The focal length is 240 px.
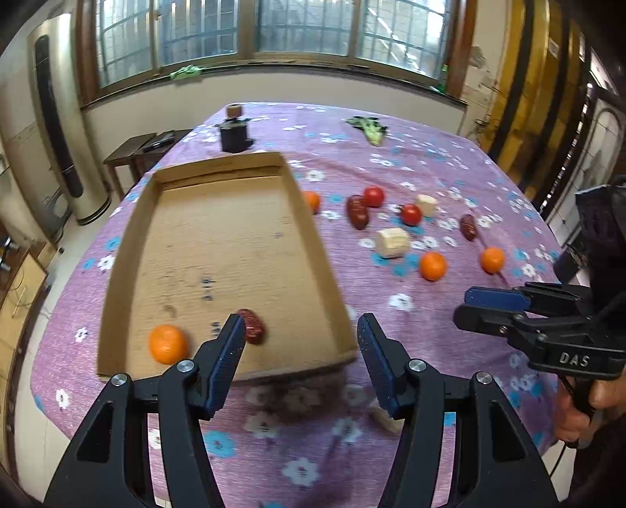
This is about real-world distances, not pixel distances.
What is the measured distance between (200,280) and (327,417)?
0.559 ft

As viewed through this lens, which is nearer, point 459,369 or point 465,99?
point 459,369

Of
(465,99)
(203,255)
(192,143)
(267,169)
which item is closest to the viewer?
(203,255)

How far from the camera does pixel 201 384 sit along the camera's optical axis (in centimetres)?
6.8

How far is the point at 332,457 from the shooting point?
126 mm

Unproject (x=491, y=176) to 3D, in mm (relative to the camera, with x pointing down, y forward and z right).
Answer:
(-220, 485, 525)

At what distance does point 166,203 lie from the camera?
30.7 centimetres

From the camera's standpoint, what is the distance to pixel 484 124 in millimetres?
1087

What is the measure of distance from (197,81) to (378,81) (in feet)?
3.531

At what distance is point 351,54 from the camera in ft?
3.392

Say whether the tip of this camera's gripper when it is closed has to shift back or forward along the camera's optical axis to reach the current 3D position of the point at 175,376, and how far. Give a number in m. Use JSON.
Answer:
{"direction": "back", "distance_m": 0.064}

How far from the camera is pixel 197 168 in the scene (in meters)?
0.320

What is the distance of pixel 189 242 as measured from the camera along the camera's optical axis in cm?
25.8

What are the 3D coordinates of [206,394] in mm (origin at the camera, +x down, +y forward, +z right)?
(45, 65, -31)

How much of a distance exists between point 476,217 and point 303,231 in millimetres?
315

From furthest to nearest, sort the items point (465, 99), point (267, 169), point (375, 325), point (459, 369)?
1. point (465, 99)
2. point (267, 169)
3. point (459, 369)
4. point (375, 325)

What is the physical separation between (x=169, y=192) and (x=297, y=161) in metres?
0.222

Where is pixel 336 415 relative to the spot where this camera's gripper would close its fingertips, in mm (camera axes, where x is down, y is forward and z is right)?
(84, 20, 26)

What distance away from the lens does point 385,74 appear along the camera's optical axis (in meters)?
1.087

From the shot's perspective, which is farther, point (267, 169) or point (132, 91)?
point (132, 91)

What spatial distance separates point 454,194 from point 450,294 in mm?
229

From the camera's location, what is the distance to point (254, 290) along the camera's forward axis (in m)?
0.223

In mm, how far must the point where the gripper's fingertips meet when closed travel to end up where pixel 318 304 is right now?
91

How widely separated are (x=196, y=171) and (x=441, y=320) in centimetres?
37.5

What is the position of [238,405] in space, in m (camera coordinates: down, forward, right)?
(0.113, 0.153, -0.048)

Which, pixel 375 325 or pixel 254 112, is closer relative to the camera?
pixel 375 325

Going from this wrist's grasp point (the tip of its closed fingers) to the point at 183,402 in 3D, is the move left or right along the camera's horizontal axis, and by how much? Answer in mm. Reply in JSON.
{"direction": "left", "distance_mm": 35}
